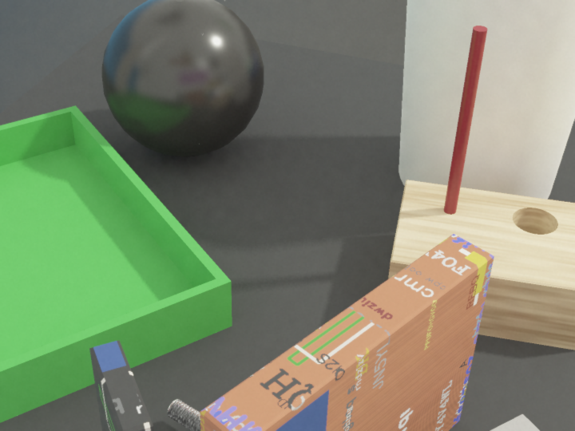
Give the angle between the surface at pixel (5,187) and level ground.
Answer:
0°
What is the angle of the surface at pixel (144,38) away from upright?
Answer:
52°
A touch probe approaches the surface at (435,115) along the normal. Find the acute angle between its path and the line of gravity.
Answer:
87°
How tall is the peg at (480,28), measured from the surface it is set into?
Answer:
2.7 inches
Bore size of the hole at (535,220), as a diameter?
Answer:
0.6 inches
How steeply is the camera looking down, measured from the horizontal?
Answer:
37°
